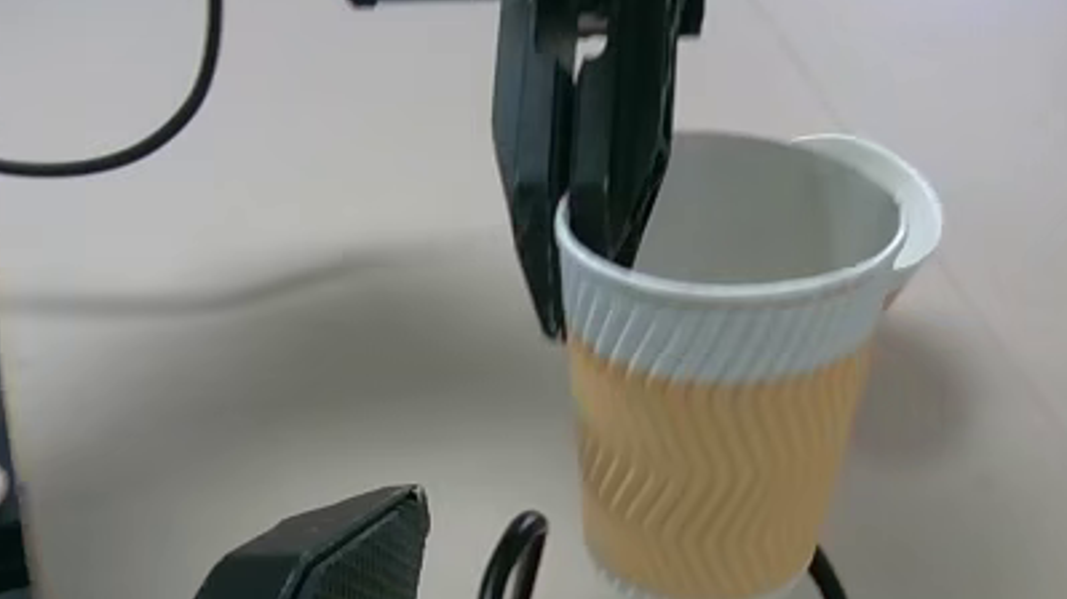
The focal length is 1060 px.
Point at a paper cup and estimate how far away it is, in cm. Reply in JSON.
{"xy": [718, 354], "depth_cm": 18.5}
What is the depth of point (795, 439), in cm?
20.6
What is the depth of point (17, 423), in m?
0.375
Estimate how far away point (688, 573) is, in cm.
22.6
